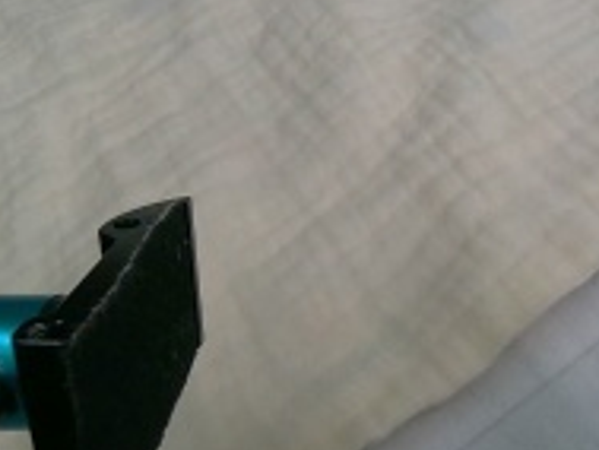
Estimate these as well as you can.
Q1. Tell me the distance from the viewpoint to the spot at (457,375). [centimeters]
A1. Approximately 13.1 centimeters.

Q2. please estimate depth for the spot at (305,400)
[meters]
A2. Approximately 0.133 meters.

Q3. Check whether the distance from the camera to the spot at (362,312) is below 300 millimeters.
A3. Yes.

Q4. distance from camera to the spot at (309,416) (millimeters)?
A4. Approximately 131 millimeters.

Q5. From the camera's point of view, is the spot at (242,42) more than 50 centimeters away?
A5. No.

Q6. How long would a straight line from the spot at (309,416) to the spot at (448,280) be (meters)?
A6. Approximately 0.040 meters.

